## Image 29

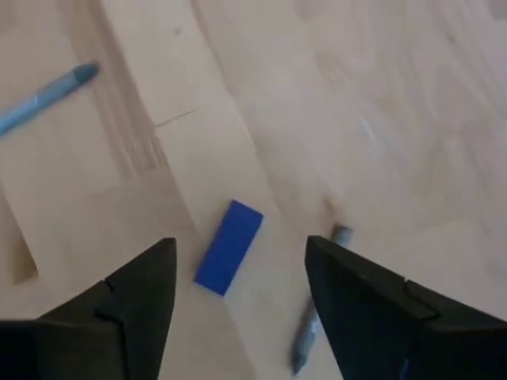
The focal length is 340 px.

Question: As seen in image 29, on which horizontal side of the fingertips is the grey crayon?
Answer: left

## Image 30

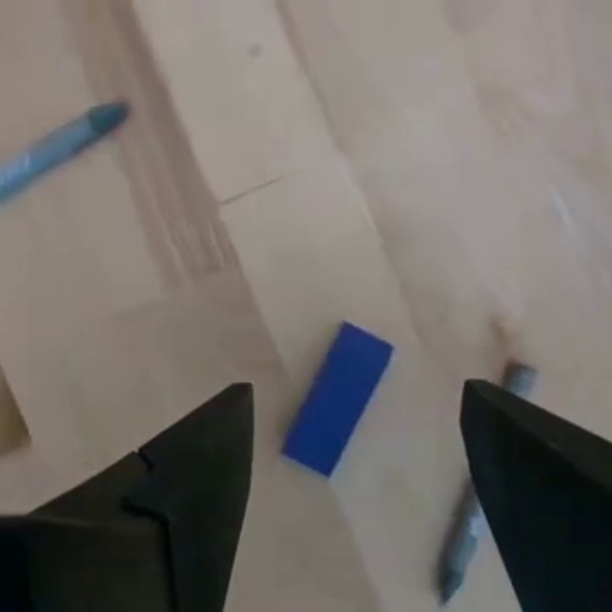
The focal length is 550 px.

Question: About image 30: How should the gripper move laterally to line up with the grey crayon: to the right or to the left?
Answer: left

